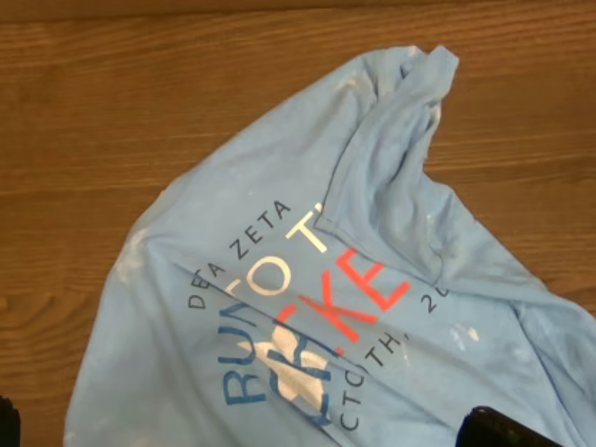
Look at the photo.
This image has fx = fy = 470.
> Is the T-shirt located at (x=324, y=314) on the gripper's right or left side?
right
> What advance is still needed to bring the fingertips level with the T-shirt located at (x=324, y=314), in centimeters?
~23.9 cm
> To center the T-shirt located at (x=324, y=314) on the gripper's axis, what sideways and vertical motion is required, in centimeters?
right by 6.4 cm, down by 12.8 cm
